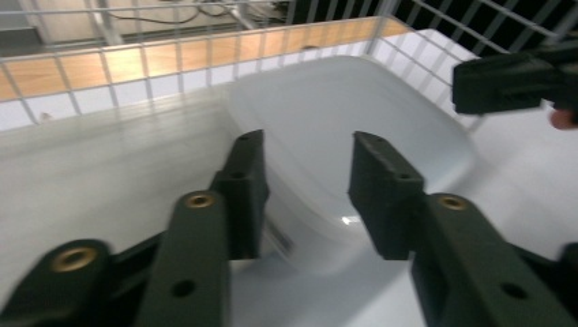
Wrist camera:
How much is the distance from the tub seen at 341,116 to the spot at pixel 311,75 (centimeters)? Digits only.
3.9
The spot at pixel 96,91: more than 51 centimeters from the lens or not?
no
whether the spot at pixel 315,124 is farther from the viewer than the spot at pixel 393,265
no
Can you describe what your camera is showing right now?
Two dark gripper fingers reach toward a smooth, whitish plastic container on a pale surface bordered by a wire grid, with part of another dark gripper at the upper right.
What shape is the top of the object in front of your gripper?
It is a rectangle with rounded corners.
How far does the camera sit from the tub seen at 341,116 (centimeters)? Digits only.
16.6
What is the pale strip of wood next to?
It is next to the wire grid, running along behind it.
